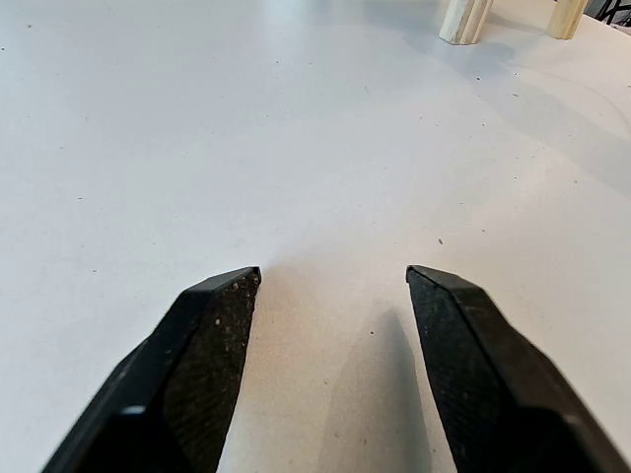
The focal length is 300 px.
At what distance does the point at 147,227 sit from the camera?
120 mm

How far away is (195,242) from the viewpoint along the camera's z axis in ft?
0.39

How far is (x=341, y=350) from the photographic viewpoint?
100 mm

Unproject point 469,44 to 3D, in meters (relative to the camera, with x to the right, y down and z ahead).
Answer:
(0.146, -0.211, 0.300)

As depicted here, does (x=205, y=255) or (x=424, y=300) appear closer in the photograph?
(x=424, y=300)

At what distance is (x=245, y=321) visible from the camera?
0.267ft

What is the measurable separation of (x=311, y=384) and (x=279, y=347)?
0.02 m

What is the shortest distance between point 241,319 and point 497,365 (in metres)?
0.06

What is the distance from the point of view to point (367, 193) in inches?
5.85

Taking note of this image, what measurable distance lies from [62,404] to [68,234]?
63mm

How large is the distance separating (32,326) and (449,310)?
0.409ft

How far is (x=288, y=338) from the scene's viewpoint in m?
0.10

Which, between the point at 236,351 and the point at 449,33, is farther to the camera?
the point at 449,33

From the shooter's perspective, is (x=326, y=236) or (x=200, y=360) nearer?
(x=200, y=360)

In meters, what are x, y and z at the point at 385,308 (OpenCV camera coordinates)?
(0.023, 0.020, 0.112)

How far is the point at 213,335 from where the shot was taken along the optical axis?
0.222ft

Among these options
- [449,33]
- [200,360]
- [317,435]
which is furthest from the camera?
[449,33]

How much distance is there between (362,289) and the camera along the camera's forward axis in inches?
4.55

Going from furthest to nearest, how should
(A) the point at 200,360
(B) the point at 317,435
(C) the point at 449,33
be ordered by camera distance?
(C) the point at 449,33, (B) the point at 317,435, (A) the point at 200,360

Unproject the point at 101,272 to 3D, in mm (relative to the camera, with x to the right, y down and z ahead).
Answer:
(-80, 6, 107)

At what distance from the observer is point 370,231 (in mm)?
134

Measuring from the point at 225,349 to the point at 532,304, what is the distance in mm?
119

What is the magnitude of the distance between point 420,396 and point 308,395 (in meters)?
0.04
